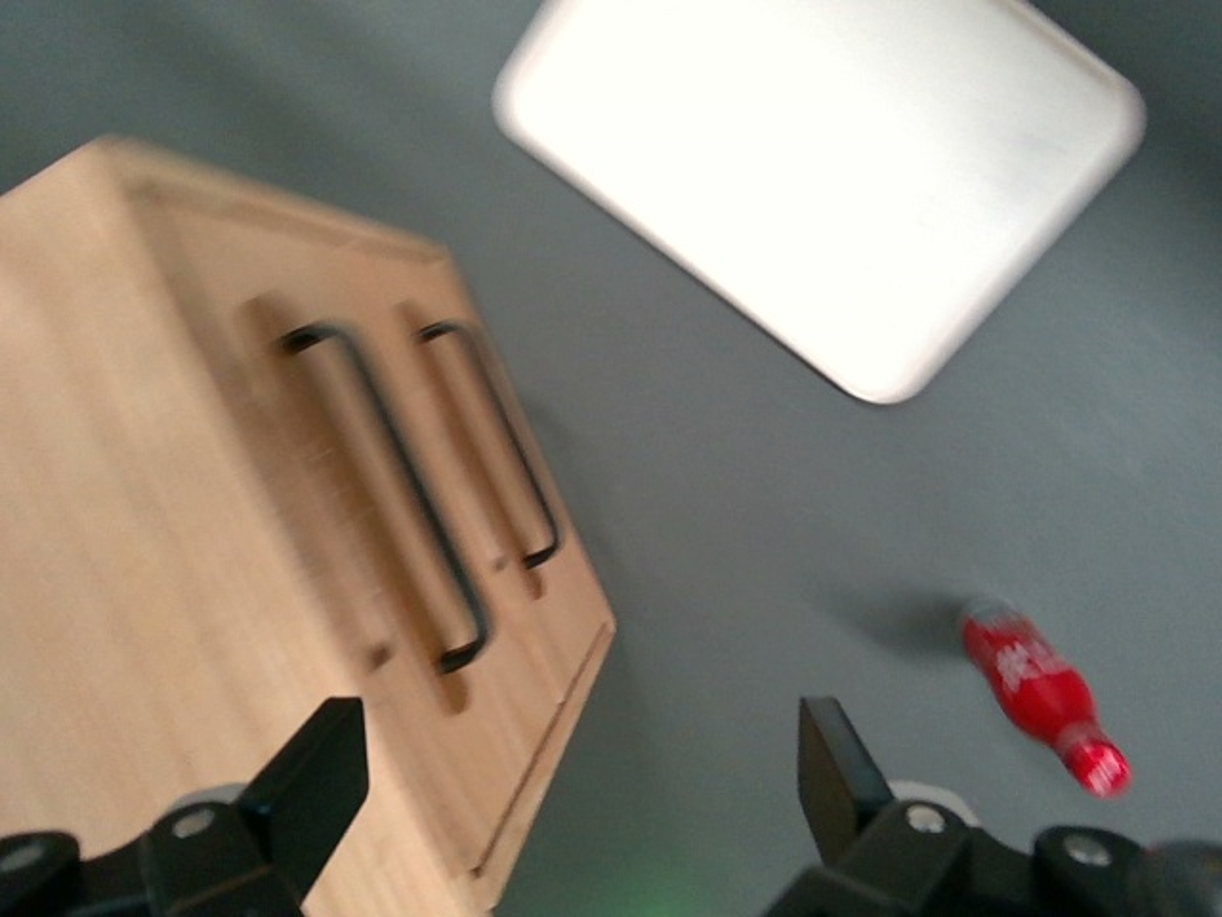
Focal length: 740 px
To reach the red bottle, the handle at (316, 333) would have to move horizontally in the image, toward the right.
The vertical direction in the picture that takes the handle to the red bottle is down.
